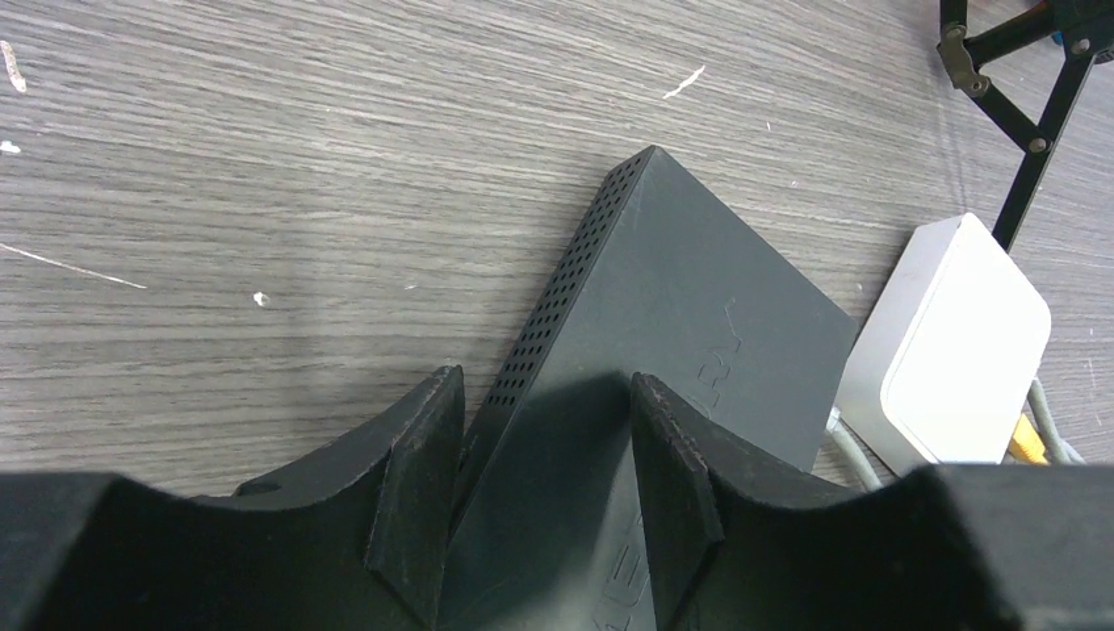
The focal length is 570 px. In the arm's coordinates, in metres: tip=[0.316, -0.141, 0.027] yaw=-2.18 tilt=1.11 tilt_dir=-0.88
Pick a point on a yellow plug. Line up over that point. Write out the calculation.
Yellow plug: at (1026, 446)
Going straight down, the gripper lands at: (547, 387)
Error right in the picture ≈ 0.243 m
Error up in the picture ≈ -0.022 m
Picture right, in the arm's axes = (cos(yaw), sin(yaw)) = (cos(-2.18), sin(-2.18)) = (-0.572, -0.820)
Picture up, in the arm's axes = (-sin(yaw), cos(yaw)) = (0.820, -0.572)
Move = error right · picture right + error up · picture up = 0.243 · (-0.572, -0.820) + (-0.022) · (0.820, -0.572) = (-0.157, -0.187) m
New position = tip + move = (0.316, -0.141) + (-0.157, -0.187) = (0.159, -0.328) m
Distance to move = √((-0.157)² + (-0.187)²) = 0.244 m
Lined up before moving (within 0.02 m)? 0.244 ≥ 0.02, so no
